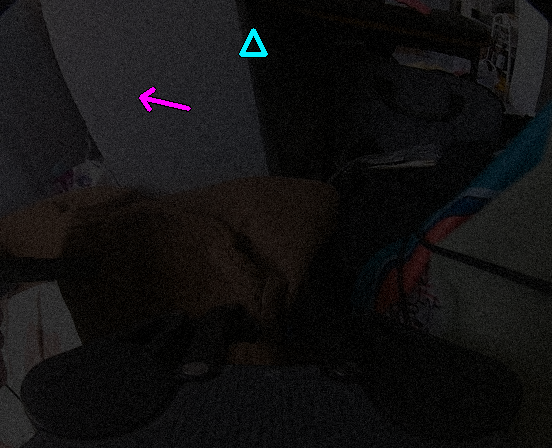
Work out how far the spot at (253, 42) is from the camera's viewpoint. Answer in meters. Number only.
0.232

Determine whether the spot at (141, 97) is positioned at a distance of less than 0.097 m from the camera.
no

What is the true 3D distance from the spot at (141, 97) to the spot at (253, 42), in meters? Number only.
0.146

